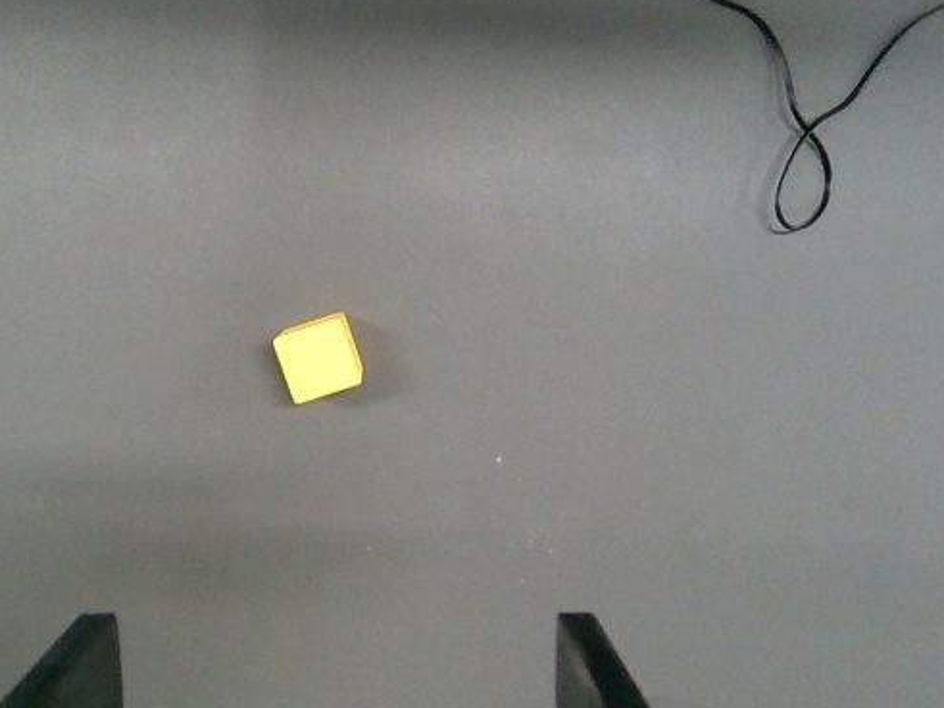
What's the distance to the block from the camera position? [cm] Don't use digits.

fifty-two centimetres

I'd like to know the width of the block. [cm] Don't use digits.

six centimetres

